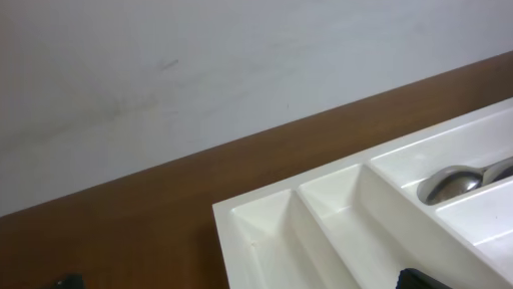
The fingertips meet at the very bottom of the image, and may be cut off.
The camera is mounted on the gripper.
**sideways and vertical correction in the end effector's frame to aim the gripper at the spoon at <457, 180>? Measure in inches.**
8.9 in to the right; 3.4 in down.

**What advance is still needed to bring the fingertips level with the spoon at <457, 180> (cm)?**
Roughly 23.5 cm.

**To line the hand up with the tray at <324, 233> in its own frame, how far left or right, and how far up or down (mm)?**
74 mm to the right; 110 mm down.

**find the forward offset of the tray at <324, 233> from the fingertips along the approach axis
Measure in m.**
Roughly 0.173 m.

